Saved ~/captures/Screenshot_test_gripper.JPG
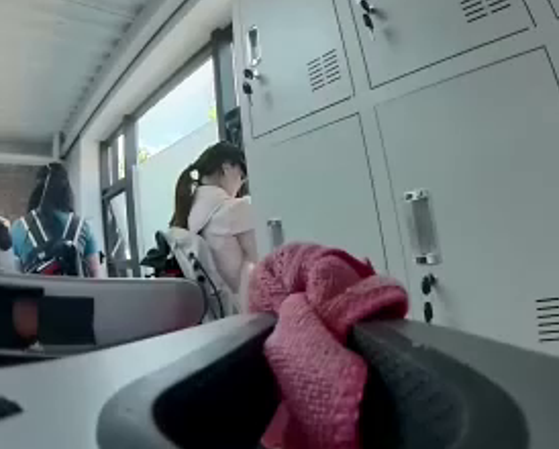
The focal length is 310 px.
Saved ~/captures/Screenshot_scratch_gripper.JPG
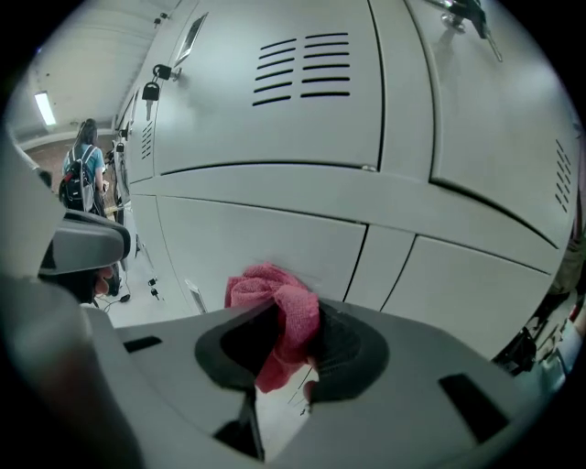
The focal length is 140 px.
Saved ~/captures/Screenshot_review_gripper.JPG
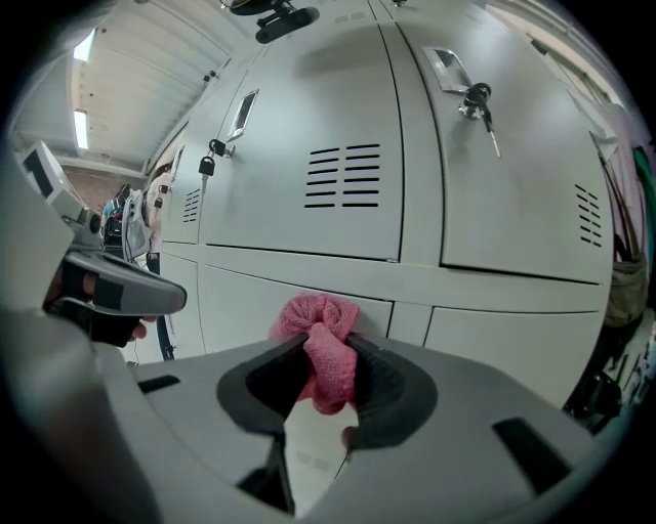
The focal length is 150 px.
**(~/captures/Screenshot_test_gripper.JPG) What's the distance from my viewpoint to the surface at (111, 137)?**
The camera is 3376 mm from the surface at (111, 137).

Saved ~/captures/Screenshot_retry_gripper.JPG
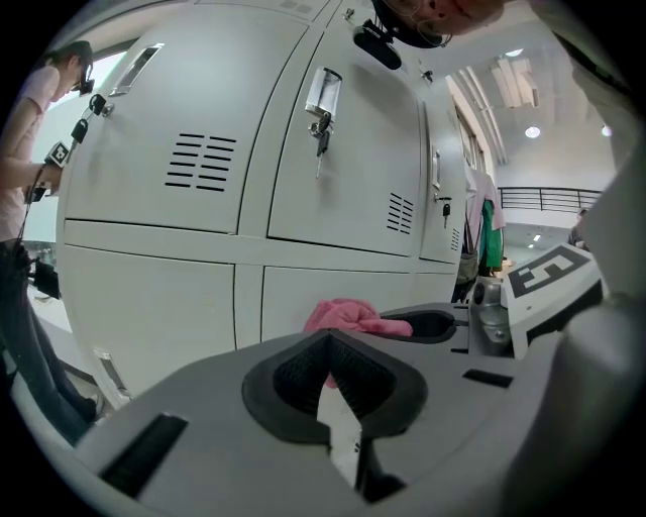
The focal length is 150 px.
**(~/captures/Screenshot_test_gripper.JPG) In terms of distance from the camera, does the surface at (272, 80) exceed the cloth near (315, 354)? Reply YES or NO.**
YES

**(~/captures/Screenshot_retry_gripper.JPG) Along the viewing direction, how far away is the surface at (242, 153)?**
That's 131 mm.

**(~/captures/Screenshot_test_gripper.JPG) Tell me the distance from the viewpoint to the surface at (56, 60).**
The camera is 2199 mm from the surface at (56, 60).

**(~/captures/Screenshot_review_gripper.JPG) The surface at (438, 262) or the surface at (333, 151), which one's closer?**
That would be the surface at (438, 262).

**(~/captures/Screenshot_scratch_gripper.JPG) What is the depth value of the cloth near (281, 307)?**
Approximately 90 mm.

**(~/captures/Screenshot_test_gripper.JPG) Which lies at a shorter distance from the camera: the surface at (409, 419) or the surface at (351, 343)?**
I'd say the surface at (409, 419).

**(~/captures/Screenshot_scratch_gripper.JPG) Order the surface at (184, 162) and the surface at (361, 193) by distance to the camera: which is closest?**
That's the surface at (361, 193).

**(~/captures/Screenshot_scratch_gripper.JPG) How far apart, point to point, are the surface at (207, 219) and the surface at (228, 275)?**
The distance is about 65 mm.

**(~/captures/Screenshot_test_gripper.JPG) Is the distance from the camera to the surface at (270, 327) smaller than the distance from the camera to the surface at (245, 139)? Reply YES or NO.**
YES

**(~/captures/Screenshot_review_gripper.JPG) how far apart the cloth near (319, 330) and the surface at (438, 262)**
It's about 99 mm.

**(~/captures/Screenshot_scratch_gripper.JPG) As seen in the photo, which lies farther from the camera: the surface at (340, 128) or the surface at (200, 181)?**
It's the surface at (200, 181).

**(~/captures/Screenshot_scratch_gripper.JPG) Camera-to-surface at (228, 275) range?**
I'd estimate 144 mm.

